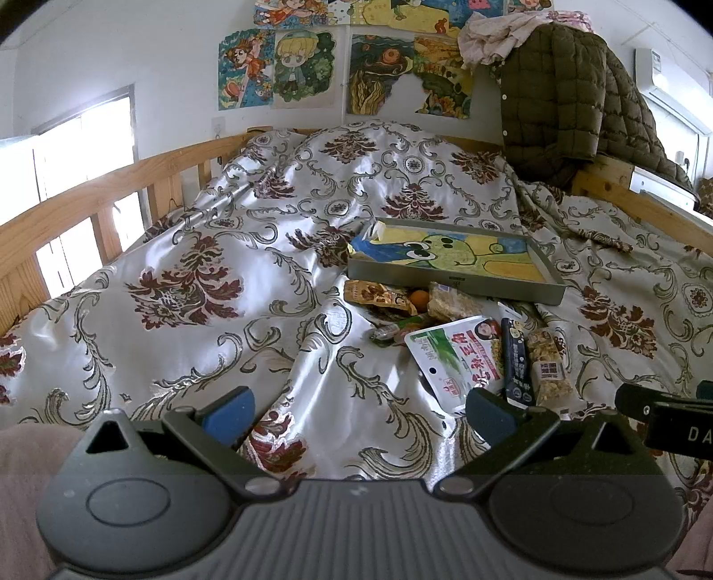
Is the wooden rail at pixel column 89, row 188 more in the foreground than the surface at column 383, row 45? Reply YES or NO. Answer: YES.
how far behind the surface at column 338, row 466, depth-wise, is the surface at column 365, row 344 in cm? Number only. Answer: 14.3
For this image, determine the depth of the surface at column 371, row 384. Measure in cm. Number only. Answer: 31.5
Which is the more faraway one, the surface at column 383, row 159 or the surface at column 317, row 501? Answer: surface at column 383, row 159
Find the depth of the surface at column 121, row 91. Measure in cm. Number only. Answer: 102.8
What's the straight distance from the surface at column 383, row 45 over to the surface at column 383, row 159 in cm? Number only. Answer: 67.7
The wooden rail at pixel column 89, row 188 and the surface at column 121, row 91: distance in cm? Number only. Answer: 135.9
